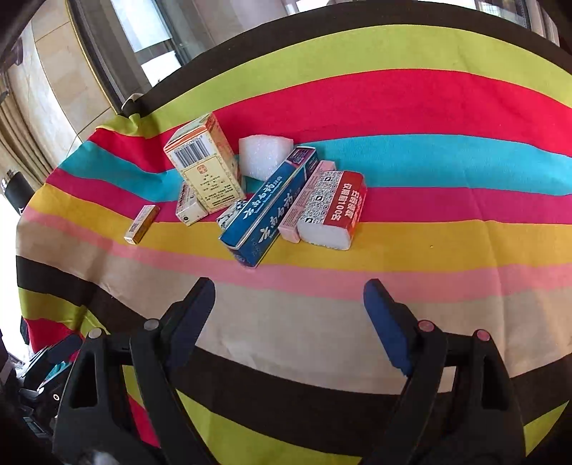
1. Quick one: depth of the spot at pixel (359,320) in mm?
approx. 145 millimeters
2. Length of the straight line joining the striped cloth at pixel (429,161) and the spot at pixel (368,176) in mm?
approx. 74 millimeters
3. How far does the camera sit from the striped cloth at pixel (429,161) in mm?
approx. 195 millimeters
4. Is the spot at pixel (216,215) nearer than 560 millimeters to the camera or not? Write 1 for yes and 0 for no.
1
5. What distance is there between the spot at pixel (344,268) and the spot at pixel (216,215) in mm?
approx. 186 millimeters
